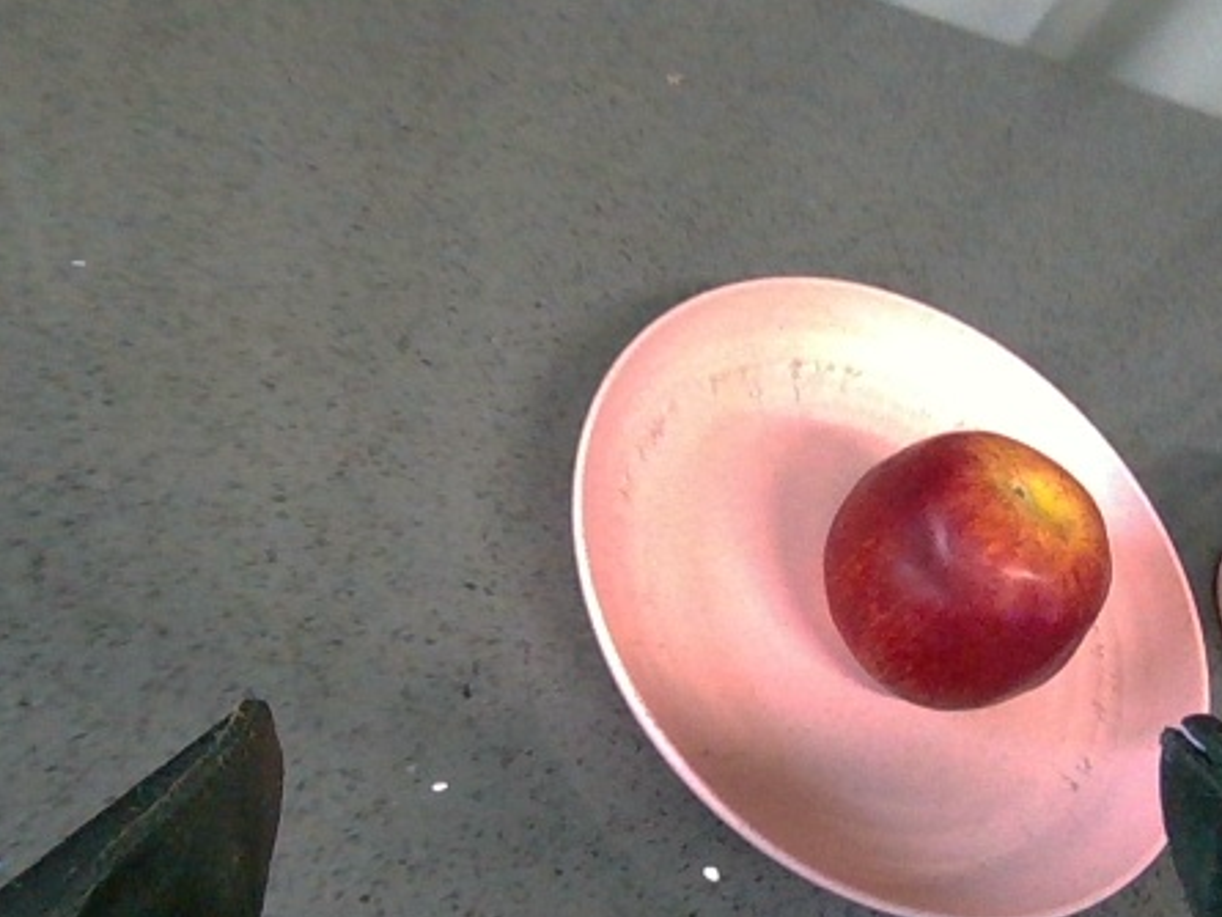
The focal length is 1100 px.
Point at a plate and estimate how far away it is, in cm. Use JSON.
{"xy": [742, 413], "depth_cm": 38.4}
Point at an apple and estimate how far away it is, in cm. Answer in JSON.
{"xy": [970, 555], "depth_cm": 30.2}
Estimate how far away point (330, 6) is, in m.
0.429
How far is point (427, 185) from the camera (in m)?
0.395
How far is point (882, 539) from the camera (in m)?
0.313
